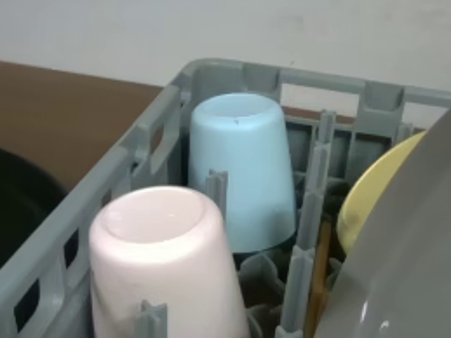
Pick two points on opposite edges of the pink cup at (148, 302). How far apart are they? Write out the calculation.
Real size ~ 6.4 cm
Edge pixels: (93, 311), (238, 290)
Apparent size = sqrt((238 - 93)**2 + (311 - 290)**2) = 147 px
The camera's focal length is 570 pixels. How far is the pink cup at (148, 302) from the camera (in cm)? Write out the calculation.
Depth = focal length * real size / apparent size = 570 * 6.4 / 147 = 24.8 cm
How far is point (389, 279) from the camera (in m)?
0.269
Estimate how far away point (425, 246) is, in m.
0.253
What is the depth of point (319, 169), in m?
0.391
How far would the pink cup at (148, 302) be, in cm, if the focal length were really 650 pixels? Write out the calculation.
Depth = focal length * real size / apparent size = 650 * 6.4 / 147 = 28.3 cm
